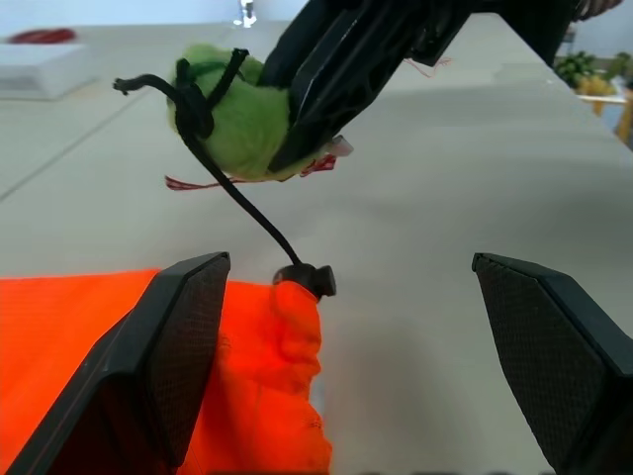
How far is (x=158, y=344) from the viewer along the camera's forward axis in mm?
62

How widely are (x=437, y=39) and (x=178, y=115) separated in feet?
0.313

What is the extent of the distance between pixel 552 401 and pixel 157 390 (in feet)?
0.228

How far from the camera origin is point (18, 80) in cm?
38.8

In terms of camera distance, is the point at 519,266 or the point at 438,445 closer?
the point at 519,266

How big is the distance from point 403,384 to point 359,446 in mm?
28

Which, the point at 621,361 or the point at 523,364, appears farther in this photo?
the point at 523,364

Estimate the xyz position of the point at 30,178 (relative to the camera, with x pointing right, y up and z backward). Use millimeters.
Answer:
(-200, 43, -269)

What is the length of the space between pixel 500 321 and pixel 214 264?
0.227 feet

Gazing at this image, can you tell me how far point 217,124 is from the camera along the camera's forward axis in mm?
107

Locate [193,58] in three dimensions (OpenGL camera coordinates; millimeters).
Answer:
(-34, 50, -107)

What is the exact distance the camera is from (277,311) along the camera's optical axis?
0.107 meters

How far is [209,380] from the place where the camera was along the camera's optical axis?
87 millimetres

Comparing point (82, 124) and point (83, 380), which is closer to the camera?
point (83, 380)

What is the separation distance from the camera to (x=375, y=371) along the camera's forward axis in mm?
133

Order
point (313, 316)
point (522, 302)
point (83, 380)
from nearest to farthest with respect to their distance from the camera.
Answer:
point (83, 380) → point (522, 302) → point (313, 316)

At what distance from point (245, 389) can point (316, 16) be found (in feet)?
0.365

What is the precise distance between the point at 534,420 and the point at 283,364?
5.6 cm

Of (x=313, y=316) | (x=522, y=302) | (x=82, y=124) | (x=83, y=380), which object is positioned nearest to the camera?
(x=83, y=380)

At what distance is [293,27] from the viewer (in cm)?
12.6

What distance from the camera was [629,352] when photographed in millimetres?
60

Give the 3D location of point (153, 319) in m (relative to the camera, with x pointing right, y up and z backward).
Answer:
(-0.027, -0.013, -0.065)

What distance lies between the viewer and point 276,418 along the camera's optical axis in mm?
85
